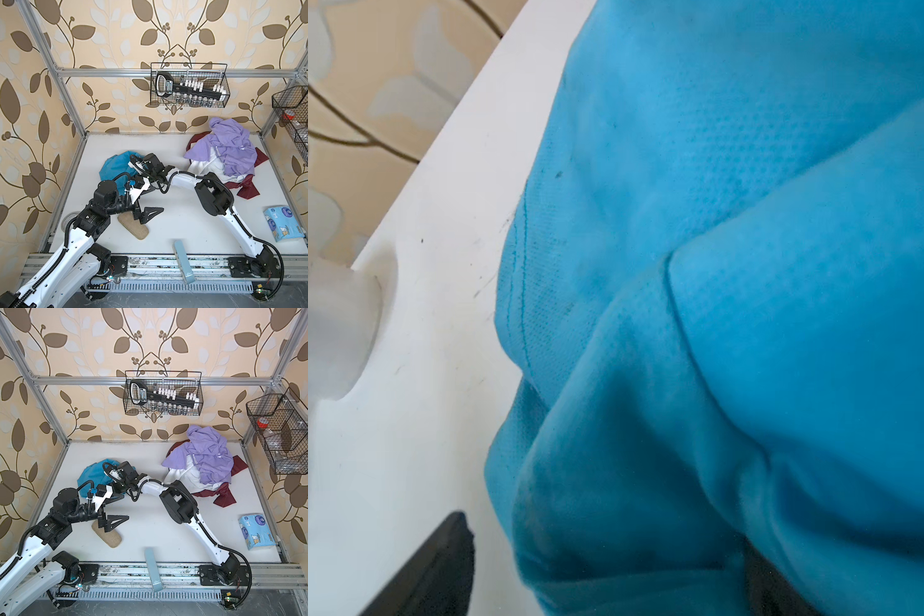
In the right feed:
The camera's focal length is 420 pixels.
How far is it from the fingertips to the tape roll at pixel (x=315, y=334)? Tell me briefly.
Approximately 25.5 centimeters.
